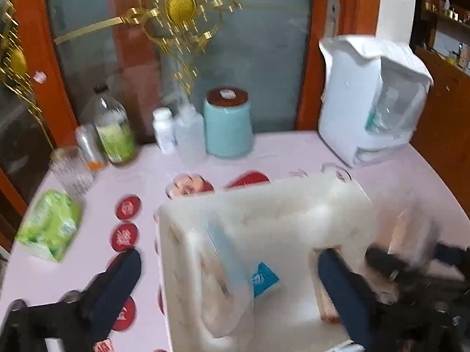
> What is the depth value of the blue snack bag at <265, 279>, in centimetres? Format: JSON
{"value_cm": 29.6}
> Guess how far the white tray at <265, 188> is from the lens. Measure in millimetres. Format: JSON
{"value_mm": 332}
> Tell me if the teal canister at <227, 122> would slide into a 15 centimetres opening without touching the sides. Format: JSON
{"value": true}
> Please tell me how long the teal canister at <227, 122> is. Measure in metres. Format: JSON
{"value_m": 0.156}
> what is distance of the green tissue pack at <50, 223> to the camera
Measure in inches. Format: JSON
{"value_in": 13.0}
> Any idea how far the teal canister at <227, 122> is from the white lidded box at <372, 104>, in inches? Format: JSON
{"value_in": 11.5}
